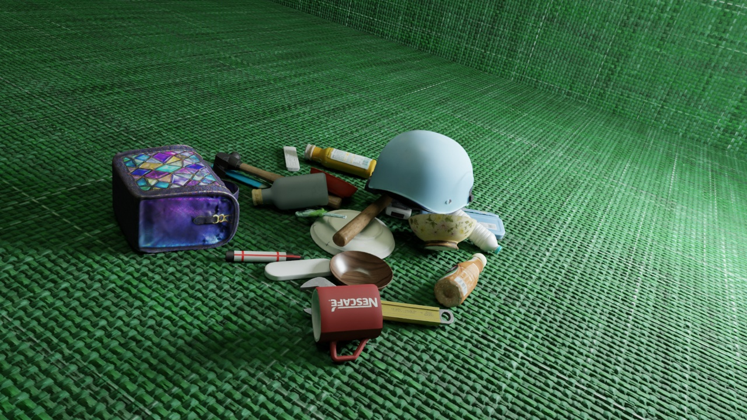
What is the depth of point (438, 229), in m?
1.10
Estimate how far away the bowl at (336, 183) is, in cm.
125.1
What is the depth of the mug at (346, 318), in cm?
83.8
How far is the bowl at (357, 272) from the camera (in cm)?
99.2
